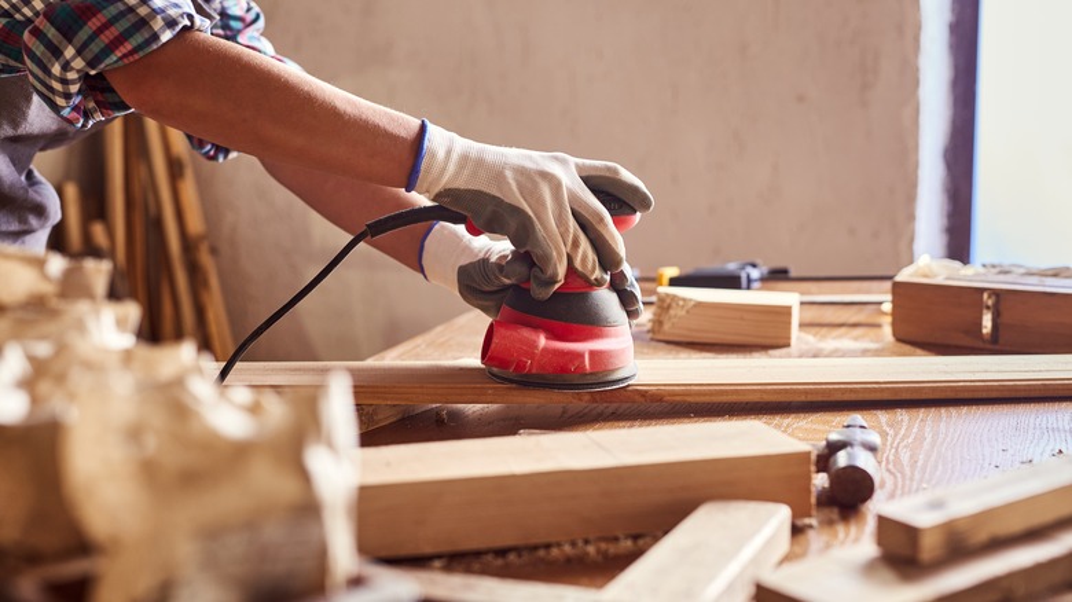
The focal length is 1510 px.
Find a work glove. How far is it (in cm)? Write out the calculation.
Pixel: (531, 204)
Endpoints: (418, 154), (624, 248)
Size in the image = √((624 - 418)² + (248 - 154)²) = 226 px
True size ≈ 19.5 cm
Distance = focal length · true size / size in the image = 1510 · 19.5 / 226 = 130.3 cm
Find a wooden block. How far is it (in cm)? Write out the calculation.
Pixel: (568, 484)
Endpoints: (358, 509), (811, 455)
Size in the image = √((811 - 358)² + (509 - 455)²) = 456 px
True size ≈ 30.4 cm
Distance = focal length · true size / size in the image = 1510 · 30.4 / 456 = 100.7 cm
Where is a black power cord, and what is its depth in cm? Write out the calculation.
Pixel: (334, 263)
Endpoints: (216, 378), (439, 205)
Size in the image = √((439 - 216)² + (378 - 205)²) = 282 px
True size ≈ 25.0 cm
Distance = focal length · true size / size in the image = 1510 · 25.0 / 282 = 133.9 cm
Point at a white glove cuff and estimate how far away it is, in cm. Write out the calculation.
Pixel: (437, 160)
Endpoints: (428, 195), (444, 129)
Size in the image = √((444 - 428)² + (195 - 129)²) = 68 px
True size ≈ 5.8 cm
Distance = focal length · true size / size in the image = 1510 · 5.8 / 68 = 128.8 cm
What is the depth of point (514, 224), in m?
1.300
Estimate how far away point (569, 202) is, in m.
1.302
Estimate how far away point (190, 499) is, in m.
0.745
